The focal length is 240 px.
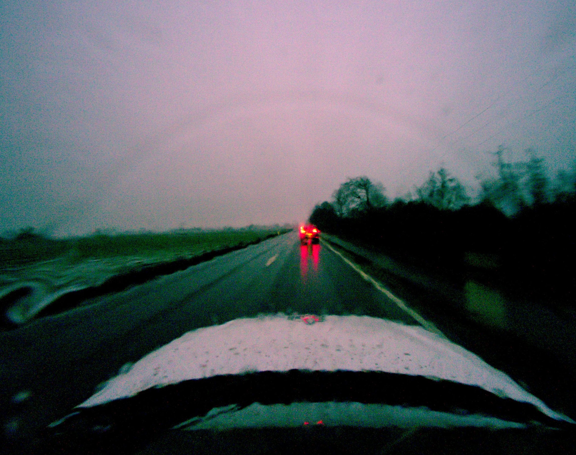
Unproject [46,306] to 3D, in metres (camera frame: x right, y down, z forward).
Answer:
(-5.69, 1.84, 6.03)

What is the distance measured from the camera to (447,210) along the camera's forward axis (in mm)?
10800

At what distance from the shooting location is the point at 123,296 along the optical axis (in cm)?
660

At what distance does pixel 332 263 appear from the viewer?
958 cm

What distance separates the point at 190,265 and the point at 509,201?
107 feet

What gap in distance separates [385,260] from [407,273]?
3.06m

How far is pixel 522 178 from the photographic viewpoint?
2915cm

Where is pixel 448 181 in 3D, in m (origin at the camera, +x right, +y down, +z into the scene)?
(34.51, -9.71, 48.66)

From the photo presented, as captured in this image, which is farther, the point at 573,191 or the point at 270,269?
the point at 573,191

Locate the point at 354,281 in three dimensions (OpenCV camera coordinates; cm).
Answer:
(187, 149, 651)

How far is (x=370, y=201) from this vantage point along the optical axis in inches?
1542

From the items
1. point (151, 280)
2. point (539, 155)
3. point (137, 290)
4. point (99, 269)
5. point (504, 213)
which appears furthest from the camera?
point (539, 155)

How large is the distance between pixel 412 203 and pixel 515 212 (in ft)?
60.3

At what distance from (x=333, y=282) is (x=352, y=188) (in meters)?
36.2

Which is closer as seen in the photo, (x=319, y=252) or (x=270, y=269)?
(x=270, y=269)

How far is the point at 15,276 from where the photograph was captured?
54.1 ft

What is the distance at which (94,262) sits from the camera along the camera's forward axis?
22.7 metres

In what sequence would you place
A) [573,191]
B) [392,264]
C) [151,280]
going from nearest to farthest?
[151,280] → [392,264] → [573,191]

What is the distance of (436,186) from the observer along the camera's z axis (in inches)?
1925

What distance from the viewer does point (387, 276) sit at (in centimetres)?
739

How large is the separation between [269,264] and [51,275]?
15694 millimetres

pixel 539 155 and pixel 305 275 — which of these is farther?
pixel 539 155

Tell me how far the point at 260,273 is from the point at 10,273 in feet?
67.7
